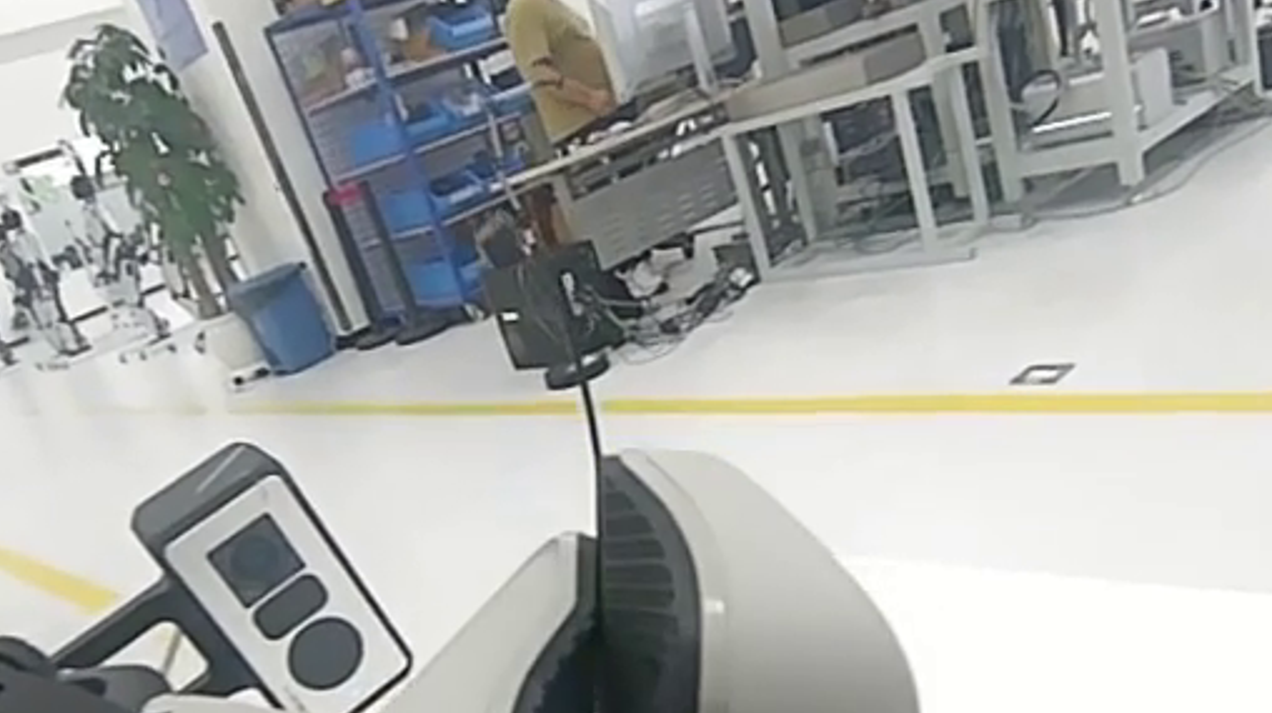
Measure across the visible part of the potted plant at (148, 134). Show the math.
True span ~ 127.8 cm
Edge pixels: (87, 39), (237, 272)
Span in the image = sqrt((237 - 87)**2 + (272 - 39)**2) = 277 px
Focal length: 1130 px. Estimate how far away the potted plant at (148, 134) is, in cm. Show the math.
Distance = focal length * true span / span in the image = 1130 * 127.8 / 277 = 521.4 cm
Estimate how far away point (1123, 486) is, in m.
2.125
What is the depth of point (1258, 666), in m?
0.526
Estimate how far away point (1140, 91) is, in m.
3.831
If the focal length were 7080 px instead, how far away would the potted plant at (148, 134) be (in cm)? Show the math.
Distance = focal length * true span / span in the image = 7080 * 127.8 / 277 = 3266.5 cm
